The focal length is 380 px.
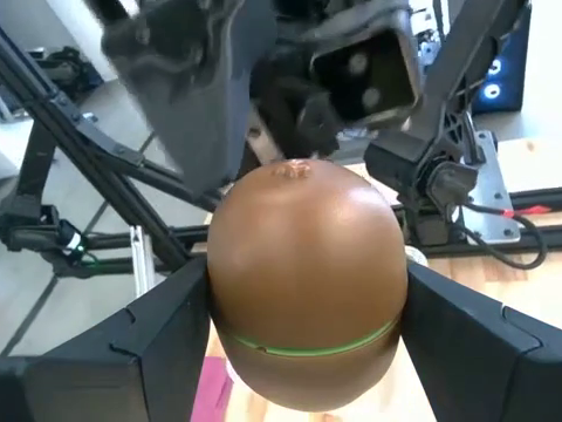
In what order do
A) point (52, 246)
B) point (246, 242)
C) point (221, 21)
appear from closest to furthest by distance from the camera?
point (246, 242)
point (221, 21)
point (52, 246)

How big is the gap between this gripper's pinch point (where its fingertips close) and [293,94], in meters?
0.089

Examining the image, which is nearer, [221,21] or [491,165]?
[221,21]

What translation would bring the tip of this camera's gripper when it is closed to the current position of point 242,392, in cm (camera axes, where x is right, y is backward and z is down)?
(-5.0, -29.8, 17.6)

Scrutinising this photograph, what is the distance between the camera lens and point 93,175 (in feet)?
1.454

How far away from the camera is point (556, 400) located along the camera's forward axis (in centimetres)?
5.4

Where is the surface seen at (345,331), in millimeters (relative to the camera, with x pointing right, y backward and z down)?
(14, -81, 26)

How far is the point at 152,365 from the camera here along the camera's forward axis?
0.061m

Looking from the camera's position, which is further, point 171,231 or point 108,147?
point 171,231

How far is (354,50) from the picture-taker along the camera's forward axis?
16.4cm

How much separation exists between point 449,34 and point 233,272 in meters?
0.352

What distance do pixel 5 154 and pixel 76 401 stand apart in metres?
4.061

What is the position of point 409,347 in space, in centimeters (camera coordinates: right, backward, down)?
(3.2, -9.5, 3.4)

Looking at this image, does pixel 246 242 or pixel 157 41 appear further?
pixel 157 41

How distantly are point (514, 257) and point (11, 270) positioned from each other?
9.270ft

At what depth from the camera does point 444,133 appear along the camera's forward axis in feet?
1.098

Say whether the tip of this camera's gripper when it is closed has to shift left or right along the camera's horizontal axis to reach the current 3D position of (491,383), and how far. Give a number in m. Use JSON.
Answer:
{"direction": "right", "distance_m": 0.028}

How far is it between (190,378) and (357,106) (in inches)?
5.58

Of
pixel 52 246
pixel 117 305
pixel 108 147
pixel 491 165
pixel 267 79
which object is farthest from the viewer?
pixel 117 305

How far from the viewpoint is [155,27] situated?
0.121 metres

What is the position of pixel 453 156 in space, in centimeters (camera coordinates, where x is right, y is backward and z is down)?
(15.7, -34.7, -5.0)

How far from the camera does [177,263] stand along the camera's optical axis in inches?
21.99

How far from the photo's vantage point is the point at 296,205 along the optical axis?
8.2cm

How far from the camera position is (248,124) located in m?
0.162

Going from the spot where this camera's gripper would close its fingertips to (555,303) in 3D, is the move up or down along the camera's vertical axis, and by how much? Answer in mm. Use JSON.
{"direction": "down", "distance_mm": 69}

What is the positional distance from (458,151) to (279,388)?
0.319 meters

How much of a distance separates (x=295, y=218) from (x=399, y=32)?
0.117 metres
